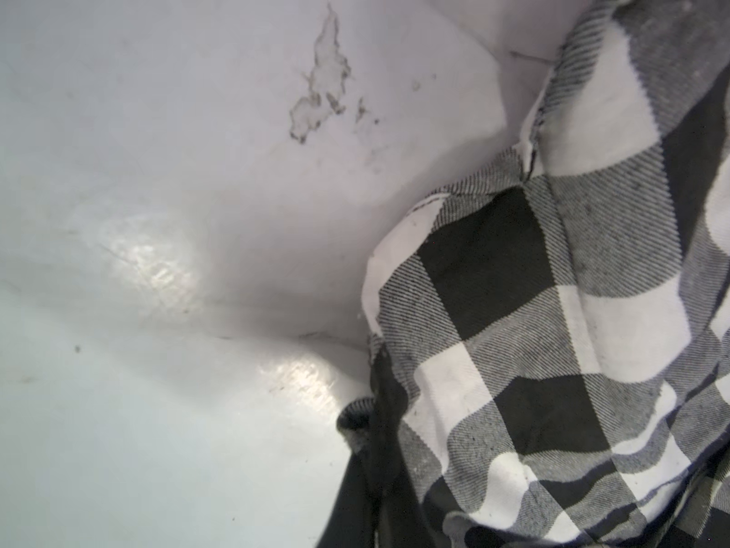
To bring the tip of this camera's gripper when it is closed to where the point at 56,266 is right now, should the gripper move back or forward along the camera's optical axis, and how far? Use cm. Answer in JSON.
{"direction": "back", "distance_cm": 1.8}

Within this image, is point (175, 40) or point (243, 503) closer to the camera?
point (175, 40)

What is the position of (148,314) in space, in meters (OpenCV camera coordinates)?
(-0.057, 0.010, 0.085)

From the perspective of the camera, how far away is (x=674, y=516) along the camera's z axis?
20.2 centimetres

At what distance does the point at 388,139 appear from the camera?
8.4 cm

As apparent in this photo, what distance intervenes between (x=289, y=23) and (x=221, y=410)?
103mm

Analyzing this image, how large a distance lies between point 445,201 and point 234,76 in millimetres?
61

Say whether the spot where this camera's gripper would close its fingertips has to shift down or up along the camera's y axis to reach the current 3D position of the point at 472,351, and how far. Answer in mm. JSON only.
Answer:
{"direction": "up", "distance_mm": 25}

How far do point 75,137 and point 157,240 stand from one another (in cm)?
2.5

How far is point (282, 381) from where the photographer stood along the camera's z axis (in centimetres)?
10.3

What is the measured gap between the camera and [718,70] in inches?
2.84

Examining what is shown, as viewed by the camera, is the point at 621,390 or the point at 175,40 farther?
the point at 621,390

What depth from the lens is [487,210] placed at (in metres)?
0.09

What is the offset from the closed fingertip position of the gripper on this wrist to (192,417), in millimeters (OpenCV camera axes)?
(-58, -8, 5)

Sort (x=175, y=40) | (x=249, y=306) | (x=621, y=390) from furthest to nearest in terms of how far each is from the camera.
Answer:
1. (x=621, y=390)
2. (x=249, y=306)
3. (x=175, y=40)

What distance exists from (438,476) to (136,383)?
0.361 feet

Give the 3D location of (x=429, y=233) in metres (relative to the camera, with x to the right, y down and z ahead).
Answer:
(0.019, -0.011, 0.090)

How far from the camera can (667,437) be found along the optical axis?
161 millimetres

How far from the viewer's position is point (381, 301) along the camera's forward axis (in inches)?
3.62

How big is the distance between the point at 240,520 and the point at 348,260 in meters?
0.10

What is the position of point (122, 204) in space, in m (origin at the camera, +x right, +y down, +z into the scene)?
(-0.057, -0.015, 0.075)

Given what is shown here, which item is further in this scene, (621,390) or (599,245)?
(621,390)

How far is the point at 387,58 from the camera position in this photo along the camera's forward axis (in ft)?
0.25

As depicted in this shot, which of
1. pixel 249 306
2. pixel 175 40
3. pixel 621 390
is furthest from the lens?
pixel 621 390

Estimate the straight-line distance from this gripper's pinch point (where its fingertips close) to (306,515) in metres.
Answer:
0.06

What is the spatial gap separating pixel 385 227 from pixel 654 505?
0.26 meters

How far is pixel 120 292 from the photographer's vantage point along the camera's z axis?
81 millimetres
